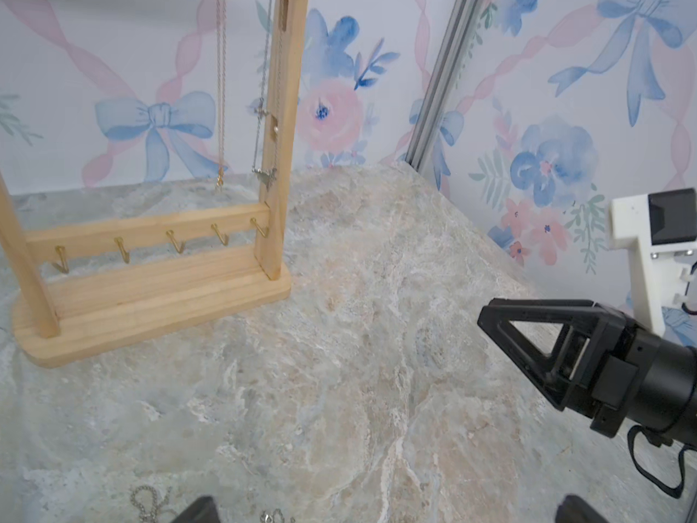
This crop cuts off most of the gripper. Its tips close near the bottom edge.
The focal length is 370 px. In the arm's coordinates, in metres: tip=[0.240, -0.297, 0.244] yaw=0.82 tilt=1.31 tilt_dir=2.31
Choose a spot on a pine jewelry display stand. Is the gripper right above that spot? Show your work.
Pine jewelry display stand: pixel (75, 317)
Going straight down, the gripper lands: below the image
Error right in the image ≈ -0.238 m
Error up in the image ≈ 0.203 m
Image right, in the arm's axes = (cos(yaw), sin(yaw)) = (cos(0.82), sin(0.82)) = (0.682, 0.731)
Image up, in the arm's axes = (-sin(yaw), cos(yaw)) = (-0.731, 0.682)
Move = error right × image right + error up × image up = -0.238 × (0.682, 0.731) + 0.203 × (-0.731, 0.682) = (-0.311, -0.036) m
New position = tip + move = (0.240, -0.297) + (-0.311, -0.036) = (-0.071, -0.333) m
Distance to move = √((-0.311)² + (-0.036)²) = 0.313 m
Lined up (within 0.02 m)? 0.313 ≥ 0.02, so no
